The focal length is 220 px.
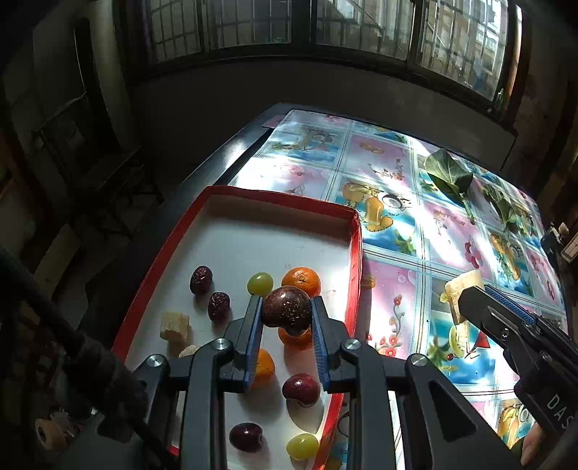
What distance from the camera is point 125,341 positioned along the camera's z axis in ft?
0.534

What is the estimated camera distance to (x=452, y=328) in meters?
0.188

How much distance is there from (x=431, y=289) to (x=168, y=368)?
0.867 feet

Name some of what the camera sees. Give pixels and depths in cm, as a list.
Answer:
- oranges (301, 280): 19.3 cm
- dark purple round fruit (287, 310): 10.9 cm

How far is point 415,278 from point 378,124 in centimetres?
40.8

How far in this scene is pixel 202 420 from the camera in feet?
0.143

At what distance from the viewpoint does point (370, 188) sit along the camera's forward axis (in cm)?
32.5

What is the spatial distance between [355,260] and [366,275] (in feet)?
0.095

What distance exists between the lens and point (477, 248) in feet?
0.832

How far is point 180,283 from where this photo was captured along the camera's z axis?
0.223 metres

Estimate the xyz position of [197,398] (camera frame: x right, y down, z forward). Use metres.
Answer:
(-0.027, 0.047, 0.052)

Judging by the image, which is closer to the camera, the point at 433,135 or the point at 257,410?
the point at 257,410

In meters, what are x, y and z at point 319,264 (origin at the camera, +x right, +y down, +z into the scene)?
(0.036, 0.022, 0.239)

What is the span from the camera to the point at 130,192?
1.414 metres

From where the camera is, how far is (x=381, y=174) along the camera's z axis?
1.158ft

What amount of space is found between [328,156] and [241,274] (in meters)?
0.274

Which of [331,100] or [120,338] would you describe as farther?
[331,100]

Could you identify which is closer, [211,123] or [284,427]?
[284,427]
